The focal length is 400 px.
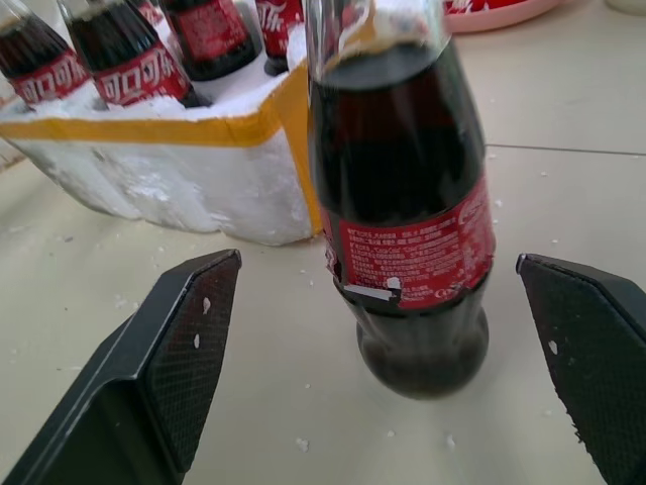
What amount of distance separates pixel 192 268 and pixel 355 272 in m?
0.052

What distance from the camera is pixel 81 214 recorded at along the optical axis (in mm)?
346

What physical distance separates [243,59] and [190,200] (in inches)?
4.71

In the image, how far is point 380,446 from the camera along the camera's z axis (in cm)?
16.4

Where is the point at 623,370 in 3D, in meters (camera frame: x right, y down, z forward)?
(0.050, 0.021, 0.065)

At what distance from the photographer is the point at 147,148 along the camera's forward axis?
0.725ft

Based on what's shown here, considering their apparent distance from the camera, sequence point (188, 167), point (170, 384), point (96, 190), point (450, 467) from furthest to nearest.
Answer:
point (96, 190) > point (188, 167) > point (450, 467) > point (170, 384)

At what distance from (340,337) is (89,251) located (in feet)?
0.723

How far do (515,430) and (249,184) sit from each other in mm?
162

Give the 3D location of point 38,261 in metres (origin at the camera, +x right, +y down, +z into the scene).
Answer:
(-0.224, 0.016, 0.316)

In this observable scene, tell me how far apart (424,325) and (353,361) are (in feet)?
0.243

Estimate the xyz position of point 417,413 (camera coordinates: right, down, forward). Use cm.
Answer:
(4.2, 7.3, 16.9)

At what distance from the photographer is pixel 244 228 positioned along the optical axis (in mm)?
252

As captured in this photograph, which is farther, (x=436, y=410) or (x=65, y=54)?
(x=65, y=54)

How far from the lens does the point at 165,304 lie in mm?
67

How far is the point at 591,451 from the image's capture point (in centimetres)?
7.3

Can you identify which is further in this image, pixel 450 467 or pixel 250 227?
pixel 250 227

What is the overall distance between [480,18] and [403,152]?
361mm

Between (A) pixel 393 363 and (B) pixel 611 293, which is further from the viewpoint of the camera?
(A) pixel 393 363

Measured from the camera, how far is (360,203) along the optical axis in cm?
9.9

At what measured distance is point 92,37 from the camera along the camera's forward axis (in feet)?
0.715

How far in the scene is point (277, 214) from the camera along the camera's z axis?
0.226 metres

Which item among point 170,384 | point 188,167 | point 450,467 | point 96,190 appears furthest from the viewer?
point 96,190
